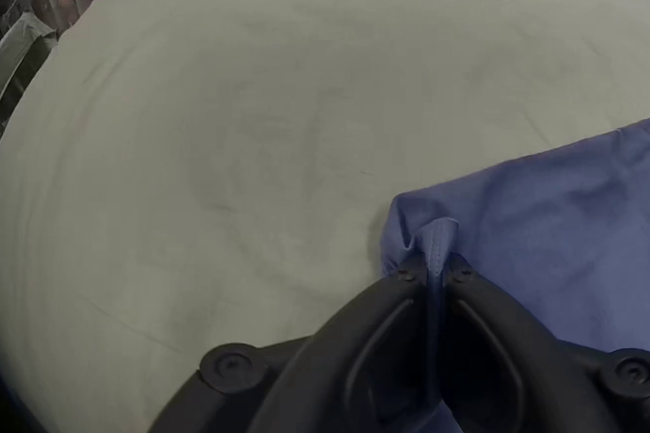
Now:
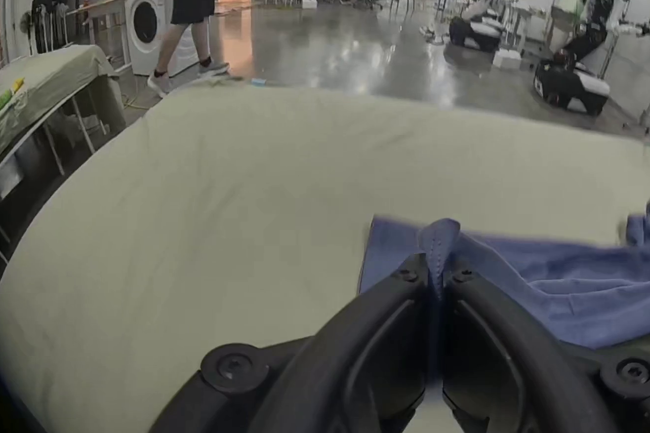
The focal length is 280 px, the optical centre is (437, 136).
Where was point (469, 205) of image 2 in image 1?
[495, 8]
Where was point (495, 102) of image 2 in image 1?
out of view
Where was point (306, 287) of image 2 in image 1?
[198, 171]
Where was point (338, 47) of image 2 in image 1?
out of view
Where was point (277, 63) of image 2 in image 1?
out of view
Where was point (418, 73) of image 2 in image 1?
out of view
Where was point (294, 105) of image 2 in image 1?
out of view
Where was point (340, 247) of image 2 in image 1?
[268, 79]
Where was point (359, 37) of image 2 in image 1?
out of view
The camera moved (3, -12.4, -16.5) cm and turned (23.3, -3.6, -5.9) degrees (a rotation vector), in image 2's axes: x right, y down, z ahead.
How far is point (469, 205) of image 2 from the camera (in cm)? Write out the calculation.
Same point in image 1: (495, 8)
Lens distortion: too large to triangulate
Estimated depth ≈ 44.9 cm
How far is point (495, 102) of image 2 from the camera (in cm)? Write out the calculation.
Same point in image 1: out of view, so can't triangulate
Estimated depth ≈ 223.8 cm
